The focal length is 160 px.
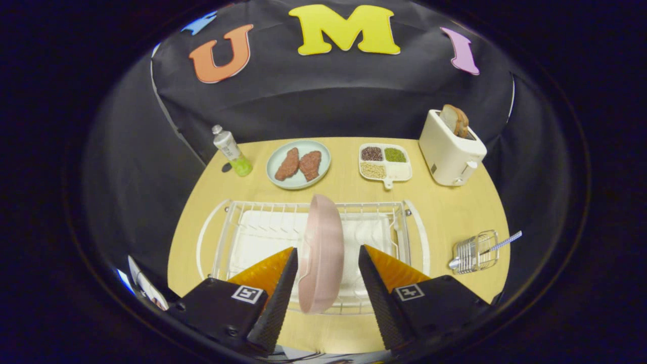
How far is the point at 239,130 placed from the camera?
0.625 m

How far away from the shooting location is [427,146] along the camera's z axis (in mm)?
437

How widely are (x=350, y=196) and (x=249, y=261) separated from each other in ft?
1.046

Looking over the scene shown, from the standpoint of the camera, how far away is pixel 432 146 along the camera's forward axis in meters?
0.402

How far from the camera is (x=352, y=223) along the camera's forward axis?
0.368 m

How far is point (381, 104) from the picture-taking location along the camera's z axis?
51.0 centimetres

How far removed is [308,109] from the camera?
553 mm

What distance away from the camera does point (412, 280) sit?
0.076 metres

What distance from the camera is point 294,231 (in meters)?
0.363

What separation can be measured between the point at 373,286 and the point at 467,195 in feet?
1.725

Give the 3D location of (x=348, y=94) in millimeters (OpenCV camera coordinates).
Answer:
(73, -377, 490)

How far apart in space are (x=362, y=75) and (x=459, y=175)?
47.3 centimetres

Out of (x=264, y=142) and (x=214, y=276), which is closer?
(x=214, y=276)

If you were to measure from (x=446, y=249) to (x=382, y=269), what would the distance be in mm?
350

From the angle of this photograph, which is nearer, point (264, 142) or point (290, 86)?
point (290, 86)

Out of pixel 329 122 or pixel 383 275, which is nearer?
pixel 383 275

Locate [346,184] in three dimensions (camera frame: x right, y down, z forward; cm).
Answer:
(5.1, -0.7, 45.1)
